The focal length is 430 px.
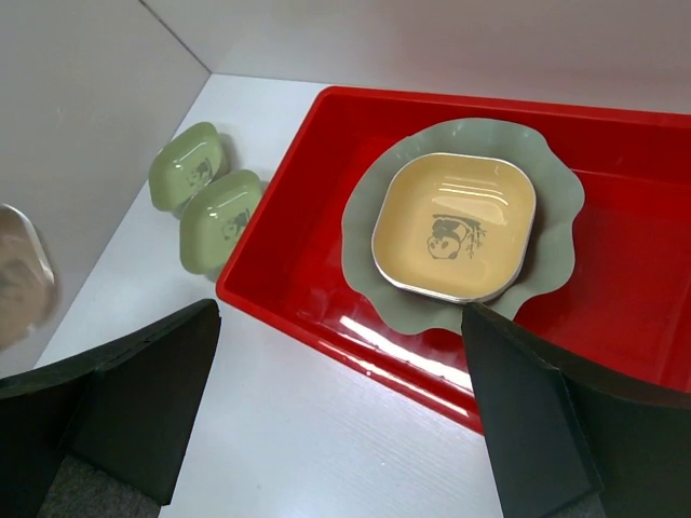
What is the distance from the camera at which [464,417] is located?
1.049 ft

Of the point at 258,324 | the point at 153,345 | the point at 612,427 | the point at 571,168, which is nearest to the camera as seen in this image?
the point at 612,427

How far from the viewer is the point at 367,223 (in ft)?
1.439

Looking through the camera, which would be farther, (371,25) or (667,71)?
(371,25)

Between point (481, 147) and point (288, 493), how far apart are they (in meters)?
0.400

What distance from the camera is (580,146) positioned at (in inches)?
15.58

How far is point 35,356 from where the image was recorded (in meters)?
0.691

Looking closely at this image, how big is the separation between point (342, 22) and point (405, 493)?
51.3cm

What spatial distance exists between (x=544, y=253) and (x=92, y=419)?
1.152 feet

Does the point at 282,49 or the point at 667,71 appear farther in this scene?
the point at 282,49

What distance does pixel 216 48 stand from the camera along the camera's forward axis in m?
0.702

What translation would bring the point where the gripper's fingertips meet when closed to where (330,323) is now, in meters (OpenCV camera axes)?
(-0.022, 0.057, 0.333)

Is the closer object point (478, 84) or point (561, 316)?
point (561, 316)

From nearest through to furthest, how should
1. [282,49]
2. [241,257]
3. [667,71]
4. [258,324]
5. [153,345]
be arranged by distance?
[153,345], [667,71], [241,257], [258,324], [282,49]

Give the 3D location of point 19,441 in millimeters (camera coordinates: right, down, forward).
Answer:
(-50, 28, 62)

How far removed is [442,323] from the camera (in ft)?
1.183

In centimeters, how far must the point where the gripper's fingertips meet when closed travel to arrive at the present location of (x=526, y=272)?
26.3

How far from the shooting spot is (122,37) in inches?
26.13

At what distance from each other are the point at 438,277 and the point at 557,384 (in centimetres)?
33.3

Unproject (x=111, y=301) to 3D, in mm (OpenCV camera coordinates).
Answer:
(-388, 73, 670)

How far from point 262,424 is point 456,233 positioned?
0.298 m

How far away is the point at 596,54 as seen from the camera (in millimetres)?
383

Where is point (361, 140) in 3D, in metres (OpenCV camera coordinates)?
(0.008, -0.151, 0.556)

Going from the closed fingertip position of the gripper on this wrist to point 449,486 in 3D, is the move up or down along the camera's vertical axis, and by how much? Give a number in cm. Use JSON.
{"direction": "down", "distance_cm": 18.4}

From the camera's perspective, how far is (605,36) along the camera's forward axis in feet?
1.190

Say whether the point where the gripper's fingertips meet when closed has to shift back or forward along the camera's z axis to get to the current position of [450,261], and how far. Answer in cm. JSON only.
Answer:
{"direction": "forward", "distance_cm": 26.4}

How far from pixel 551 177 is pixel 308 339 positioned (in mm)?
264
